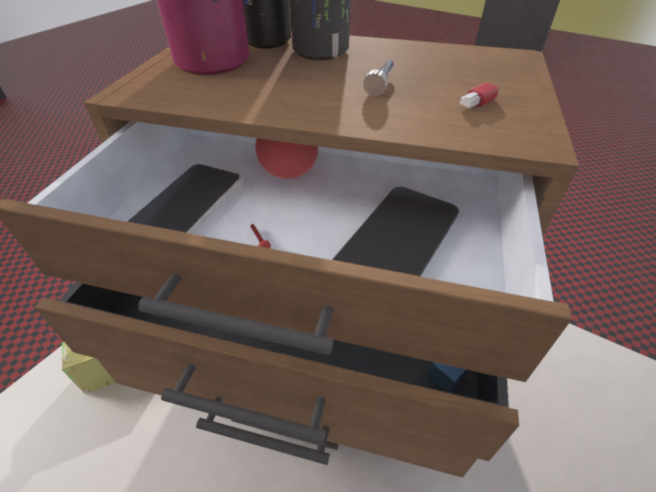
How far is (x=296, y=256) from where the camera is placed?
0.894 ft

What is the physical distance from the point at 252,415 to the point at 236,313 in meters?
0.085

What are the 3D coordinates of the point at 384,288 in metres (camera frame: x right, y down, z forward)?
(0.037, 0.027, 0.259)

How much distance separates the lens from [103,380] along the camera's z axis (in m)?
0.706

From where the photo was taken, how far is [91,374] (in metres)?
0.683

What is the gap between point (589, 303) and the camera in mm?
1626

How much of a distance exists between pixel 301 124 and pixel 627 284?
1877 millimetres

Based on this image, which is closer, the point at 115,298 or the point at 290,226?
the point at 290,226

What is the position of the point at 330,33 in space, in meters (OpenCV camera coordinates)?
(0.003, -0.243, 0.456)

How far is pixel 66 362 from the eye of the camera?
65.6cm

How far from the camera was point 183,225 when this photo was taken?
40.1cm

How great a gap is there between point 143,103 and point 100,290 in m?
0.202

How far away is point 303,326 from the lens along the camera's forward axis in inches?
12.45

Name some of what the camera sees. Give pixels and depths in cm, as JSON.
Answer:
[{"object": "phone", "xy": [189, 199], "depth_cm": 43.1}, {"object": "plug", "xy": [480, 95], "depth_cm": 38.6}, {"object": "bolt", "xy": [377, 79], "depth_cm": 39.7}]

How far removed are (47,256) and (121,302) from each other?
0.135 meters

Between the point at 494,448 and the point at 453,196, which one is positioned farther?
the point at 453,196

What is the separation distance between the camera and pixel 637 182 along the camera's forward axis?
2210 millimetres

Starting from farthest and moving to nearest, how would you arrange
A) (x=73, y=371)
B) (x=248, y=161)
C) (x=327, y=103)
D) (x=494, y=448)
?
(x=73, y=371), (x=248, y=161), (x=327, y=103), (x=494, y=448)
